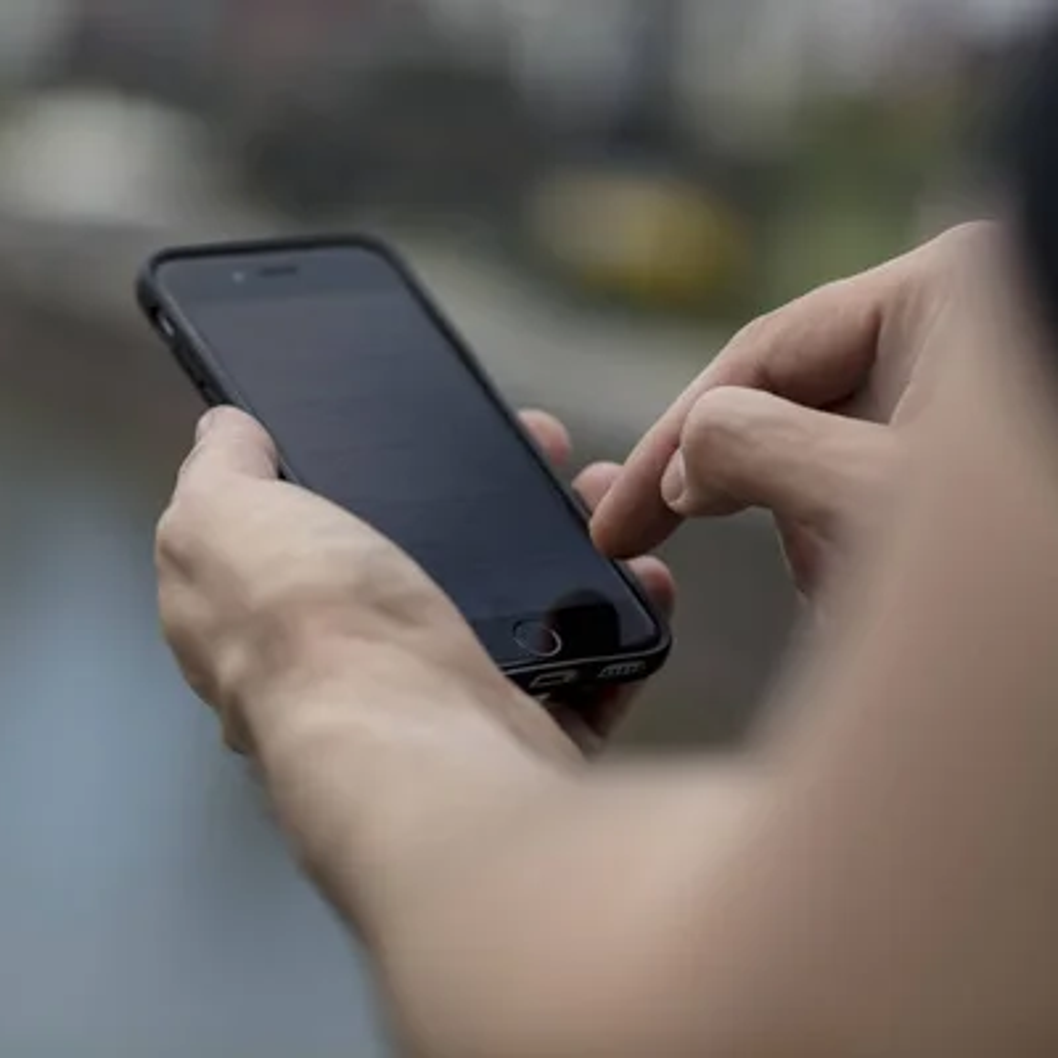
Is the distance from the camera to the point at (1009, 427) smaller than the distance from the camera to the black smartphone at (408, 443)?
Yes
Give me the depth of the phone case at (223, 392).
About 79.4 cm from the camera.
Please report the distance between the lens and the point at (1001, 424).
Somewhere near 48.1 cm.
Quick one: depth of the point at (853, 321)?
The point at (853, 321) sits about 72.6 cm away.
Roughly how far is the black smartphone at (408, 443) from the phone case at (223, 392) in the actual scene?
About 4.6 cm apart.
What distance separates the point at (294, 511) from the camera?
About 62.7 cm from the camera.
